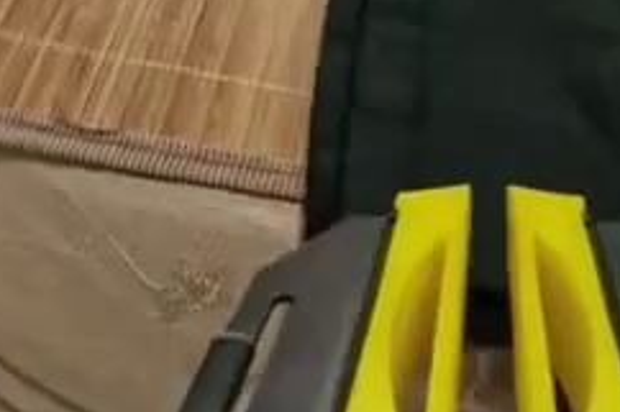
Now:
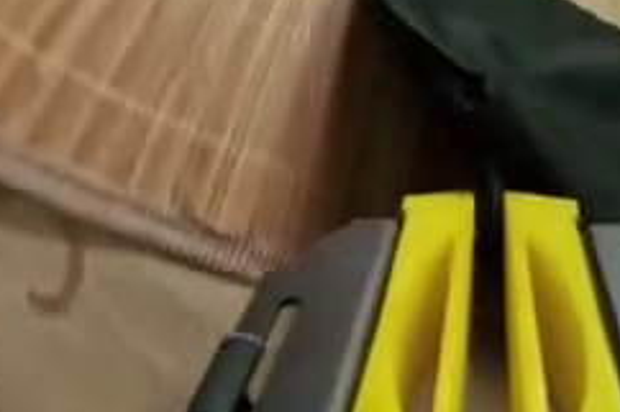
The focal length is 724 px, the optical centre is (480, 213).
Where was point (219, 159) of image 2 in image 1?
[94, 70]
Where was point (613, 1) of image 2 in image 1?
out of view
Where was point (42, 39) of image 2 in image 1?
out of view
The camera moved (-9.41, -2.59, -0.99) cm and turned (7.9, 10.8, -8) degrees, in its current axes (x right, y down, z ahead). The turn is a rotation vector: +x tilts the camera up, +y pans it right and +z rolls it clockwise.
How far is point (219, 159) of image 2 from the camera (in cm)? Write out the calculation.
Same point in image 1: (94, 70)
Lens distortion: too large to triangulate
Depth by eye ≈ 23.1 cm
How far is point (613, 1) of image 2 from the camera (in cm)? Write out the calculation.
Same point in image 1: out of view, so can't triangulate
Depth by eye ≈ 43.5 cm
